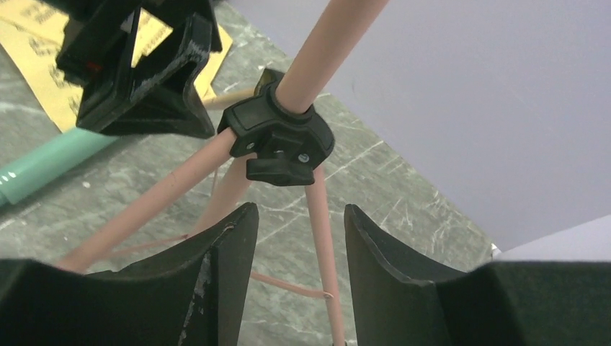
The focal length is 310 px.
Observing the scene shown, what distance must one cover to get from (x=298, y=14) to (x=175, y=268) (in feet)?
2.038

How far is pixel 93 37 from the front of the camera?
150 mm

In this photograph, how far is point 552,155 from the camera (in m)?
0.539

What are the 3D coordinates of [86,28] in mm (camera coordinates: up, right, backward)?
(67, -105, -145)

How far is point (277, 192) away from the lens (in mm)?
458

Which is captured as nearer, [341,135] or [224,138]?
[224,138]

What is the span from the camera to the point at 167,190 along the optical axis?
0.162 metres

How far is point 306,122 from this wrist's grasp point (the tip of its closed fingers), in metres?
0.045

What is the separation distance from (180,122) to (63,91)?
0.268 metres

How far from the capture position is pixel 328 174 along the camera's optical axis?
1.737ft

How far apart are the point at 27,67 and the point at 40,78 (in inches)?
0.63

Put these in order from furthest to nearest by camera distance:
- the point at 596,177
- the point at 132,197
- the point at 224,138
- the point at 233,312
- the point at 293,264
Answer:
the point at 596,177, the point at 293,264, the point at 132,197, the point at 224,138, the point at 233,312

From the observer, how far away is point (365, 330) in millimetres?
90

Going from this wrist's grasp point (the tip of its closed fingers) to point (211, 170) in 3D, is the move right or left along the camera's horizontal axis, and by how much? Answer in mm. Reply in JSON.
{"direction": "left", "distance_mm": 46}

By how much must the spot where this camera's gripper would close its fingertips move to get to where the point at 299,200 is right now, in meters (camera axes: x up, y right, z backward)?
(-0.024, -0.012, -0.321)

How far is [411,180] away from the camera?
2.102ft

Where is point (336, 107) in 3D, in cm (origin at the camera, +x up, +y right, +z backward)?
(13.0, 5.2, -63.9)

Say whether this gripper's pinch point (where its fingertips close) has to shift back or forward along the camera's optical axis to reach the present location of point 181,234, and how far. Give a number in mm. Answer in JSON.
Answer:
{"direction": "forward", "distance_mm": 208}

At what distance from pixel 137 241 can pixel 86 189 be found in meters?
0.078

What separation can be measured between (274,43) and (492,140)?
465 millimetres

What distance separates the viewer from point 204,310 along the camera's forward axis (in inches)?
3.08

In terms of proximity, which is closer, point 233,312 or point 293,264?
point 233,312

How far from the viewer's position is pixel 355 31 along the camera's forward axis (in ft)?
0.419

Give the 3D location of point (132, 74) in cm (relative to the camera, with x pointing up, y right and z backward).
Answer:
(4.8, -8.9, -15.5)

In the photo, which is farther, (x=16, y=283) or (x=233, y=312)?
(x=233, y=312)

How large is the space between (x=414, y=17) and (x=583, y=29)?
0.763 feet

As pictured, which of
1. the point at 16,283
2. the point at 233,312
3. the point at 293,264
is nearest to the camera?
the point at 16,283
